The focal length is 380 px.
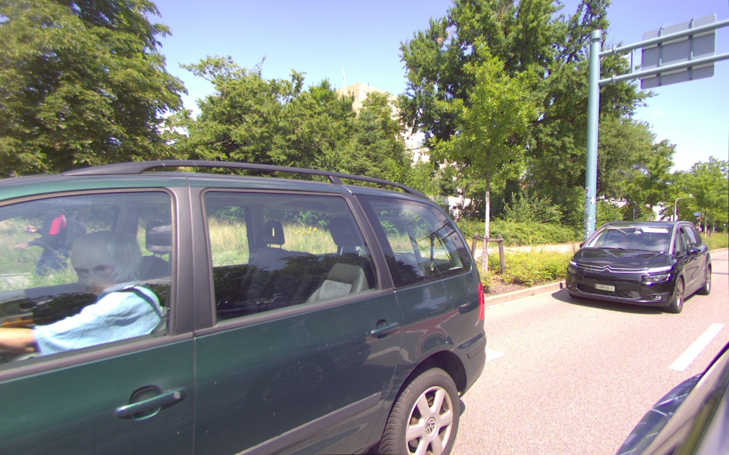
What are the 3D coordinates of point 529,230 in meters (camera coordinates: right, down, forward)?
(9.61, 0.40, 21.31)

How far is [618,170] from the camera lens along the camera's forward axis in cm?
3225

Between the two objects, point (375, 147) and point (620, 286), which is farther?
point (375, 147)

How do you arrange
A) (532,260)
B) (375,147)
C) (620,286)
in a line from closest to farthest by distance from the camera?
1. (620,286)
2. (532,260)
3. (375,147)

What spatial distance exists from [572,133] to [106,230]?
26.1m

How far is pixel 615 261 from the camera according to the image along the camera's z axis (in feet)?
22.2

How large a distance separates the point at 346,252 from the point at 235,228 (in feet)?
6.93

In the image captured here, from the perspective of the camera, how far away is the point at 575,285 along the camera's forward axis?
7.35m

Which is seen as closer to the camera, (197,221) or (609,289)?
(197,221)

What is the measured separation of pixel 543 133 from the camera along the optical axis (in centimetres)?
2273

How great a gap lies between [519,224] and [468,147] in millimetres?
14036

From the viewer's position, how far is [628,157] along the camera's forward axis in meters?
36.5

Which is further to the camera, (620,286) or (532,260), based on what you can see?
(532,260)

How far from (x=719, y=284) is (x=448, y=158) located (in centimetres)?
764

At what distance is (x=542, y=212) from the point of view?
79.3 feet

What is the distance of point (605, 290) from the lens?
7.01 metres

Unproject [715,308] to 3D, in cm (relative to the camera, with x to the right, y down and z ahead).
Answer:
(648, 149, 686)

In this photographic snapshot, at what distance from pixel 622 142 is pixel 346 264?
36483 millimetres

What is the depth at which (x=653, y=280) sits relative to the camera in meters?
6.49

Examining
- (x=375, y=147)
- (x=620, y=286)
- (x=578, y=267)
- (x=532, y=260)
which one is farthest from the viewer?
(x=375, y=147)

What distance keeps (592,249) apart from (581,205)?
22.8 metres

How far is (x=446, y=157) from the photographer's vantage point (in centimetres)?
891

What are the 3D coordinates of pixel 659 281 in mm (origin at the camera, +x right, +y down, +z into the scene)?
(5153, 959, 6472)
